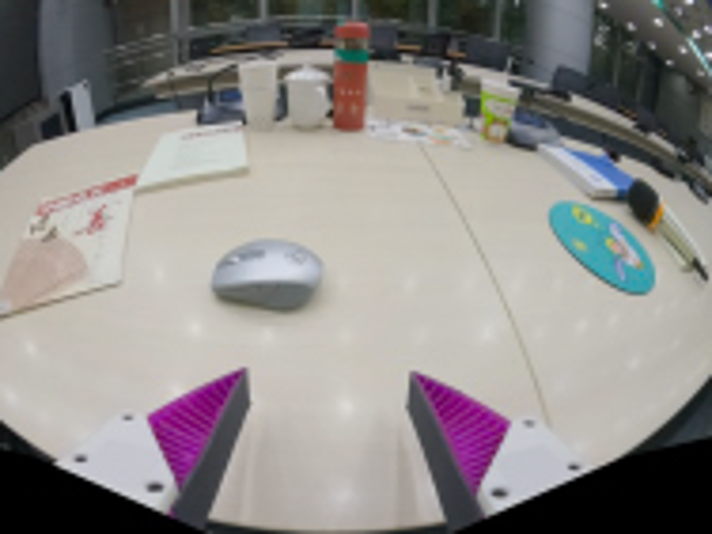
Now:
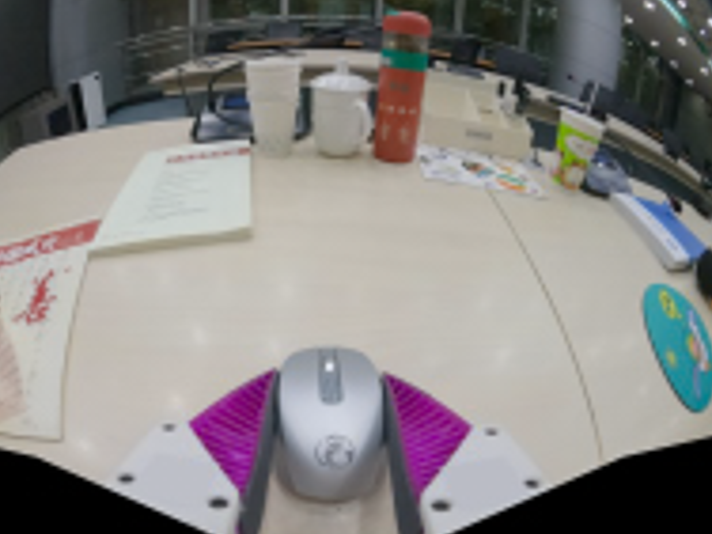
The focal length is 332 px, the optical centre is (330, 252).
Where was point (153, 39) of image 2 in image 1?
[137, 47]
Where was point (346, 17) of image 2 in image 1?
[323, 16]
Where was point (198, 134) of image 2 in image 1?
[202, 119]
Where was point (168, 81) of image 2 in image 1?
[161, 85]
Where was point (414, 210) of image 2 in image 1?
[358, 156]
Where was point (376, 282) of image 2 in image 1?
[328, 190]
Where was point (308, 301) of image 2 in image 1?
[285, 200]
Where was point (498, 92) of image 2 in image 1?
[436, 75]
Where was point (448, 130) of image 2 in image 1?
[393, 106]
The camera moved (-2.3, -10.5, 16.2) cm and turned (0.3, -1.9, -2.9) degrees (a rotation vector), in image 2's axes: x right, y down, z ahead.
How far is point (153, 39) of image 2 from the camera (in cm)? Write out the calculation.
Same point in image 1: (137, 47)
Lens distortion: too large to triangulate
Depth by eye ≈ 375.9 cm
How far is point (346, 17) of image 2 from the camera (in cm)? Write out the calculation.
Same point in image 1: (323, 16)
Lens distortion: too large to triangulate
Depth by eye ≈ 405.8 cm
